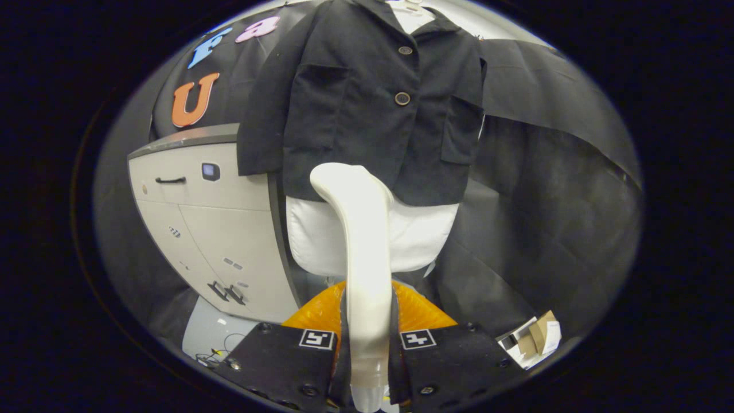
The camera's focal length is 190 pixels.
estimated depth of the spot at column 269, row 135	9 in.
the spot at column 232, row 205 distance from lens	12 in.
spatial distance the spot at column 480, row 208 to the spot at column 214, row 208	43 in.
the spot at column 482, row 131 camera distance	31 in.
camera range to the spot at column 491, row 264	32 in.
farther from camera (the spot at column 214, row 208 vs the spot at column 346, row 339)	The spot at column 214, row 208.
